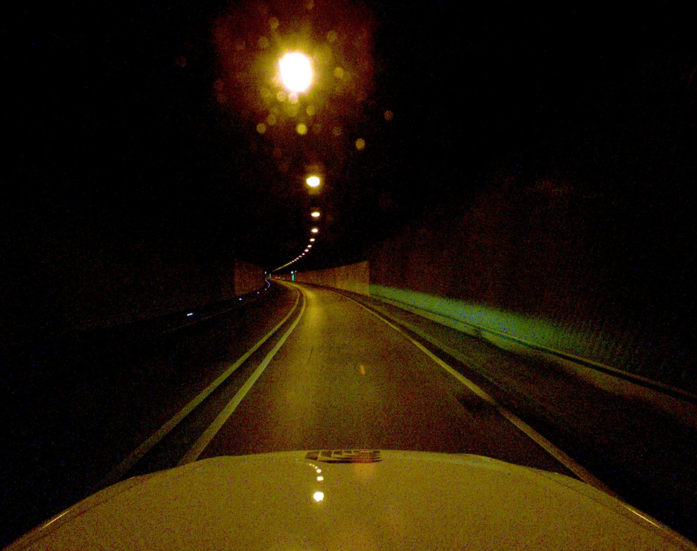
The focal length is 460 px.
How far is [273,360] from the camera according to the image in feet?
27.9

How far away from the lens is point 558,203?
6758 millimetres

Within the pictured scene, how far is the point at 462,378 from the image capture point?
22.0ft

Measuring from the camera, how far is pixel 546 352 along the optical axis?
7200 millimetres

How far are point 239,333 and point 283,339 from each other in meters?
2.02

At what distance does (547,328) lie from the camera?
706 centimetres

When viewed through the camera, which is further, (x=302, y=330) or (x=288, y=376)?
(x=302, y=330)

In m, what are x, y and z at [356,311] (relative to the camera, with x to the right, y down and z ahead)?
(0.35, 1.56, 19.83)

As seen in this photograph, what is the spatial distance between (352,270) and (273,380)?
122 feet

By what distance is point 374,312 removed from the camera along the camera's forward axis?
63.5 feet

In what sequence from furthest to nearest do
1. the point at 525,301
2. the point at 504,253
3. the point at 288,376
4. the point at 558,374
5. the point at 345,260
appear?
the point at 345,260
the point at 504,253
the point at 525,301
the point at 288,376
the point at 558,374

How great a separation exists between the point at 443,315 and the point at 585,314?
25.5 feet

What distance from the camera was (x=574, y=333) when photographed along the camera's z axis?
624cm

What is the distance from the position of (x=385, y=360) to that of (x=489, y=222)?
3688 mm

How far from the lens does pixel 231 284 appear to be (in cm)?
3033

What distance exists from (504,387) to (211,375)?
14.3ft

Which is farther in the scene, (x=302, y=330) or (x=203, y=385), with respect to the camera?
(x=302, y=330)

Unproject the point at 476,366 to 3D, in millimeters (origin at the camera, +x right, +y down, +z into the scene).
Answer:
(2058, 1458, 7469)

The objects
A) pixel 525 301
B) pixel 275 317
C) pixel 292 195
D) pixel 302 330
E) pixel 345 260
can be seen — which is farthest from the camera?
pixel 345 260

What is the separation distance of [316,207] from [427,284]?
7829 millimetres

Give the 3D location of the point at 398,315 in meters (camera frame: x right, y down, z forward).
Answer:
(1.79, 1.41, 16.28)

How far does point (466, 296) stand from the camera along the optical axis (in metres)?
11.2
